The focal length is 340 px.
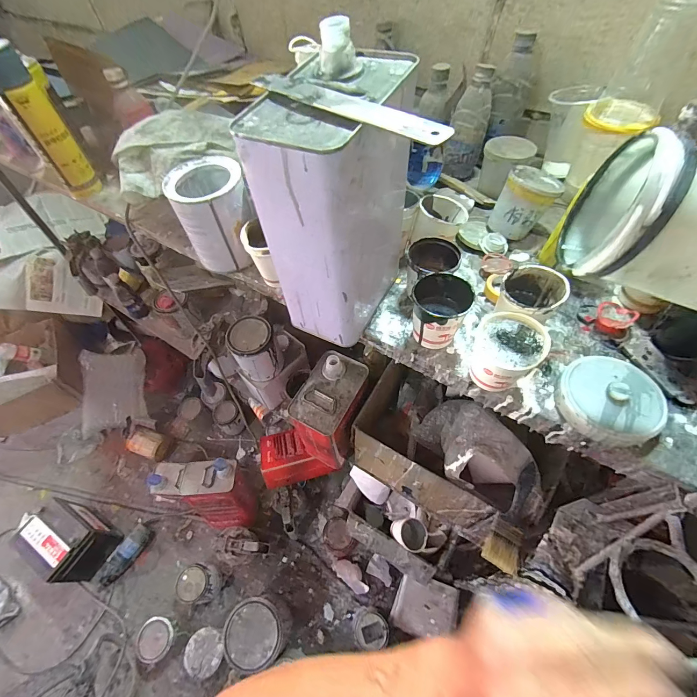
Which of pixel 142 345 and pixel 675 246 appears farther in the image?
pixel 142 345

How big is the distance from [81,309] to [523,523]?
1.652m

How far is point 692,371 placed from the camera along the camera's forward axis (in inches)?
16.50

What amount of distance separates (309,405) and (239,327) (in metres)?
0.245

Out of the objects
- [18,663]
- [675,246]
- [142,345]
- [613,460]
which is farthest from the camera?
[142,345]

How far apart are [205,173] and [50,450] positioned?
149.4cm

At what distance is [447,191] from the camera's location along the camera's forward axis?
63.1cm

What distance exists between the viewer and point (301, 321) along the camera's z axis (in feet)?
1.494

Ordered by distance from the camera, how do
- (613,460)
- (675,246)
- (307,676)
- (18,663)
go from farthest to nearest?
1. (18,663)
2. (613,460)
3. (307,676)
4. (675,246)

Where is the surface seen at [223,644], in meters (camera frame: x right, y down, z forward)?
(-0.336, 0.792, 0.882)

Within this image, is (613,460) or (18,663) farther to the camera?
(18,663)

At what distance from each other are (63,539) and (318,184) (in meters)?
1.290

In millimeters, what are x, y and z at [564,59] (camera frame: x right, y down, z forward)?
(355, -478, 597)

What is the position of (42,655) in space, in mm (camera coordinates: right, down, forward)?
(-954, 956, 991)

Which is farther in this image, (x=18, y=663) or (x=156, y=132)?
(x=18, y=663)

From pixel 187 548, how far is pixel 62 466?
1.956 feet

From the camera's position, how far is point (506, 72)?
58.5 centimetres

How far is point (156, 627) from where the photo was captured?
945mm

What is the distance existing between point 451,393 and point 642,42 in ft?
2.040

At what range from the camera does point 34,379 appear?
1133mm

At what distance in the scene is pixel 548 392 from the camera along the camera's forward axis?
41.3 centimetres

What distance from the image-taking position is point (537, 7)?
1.854 ft

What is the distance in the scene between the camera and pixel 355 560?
1141 mm
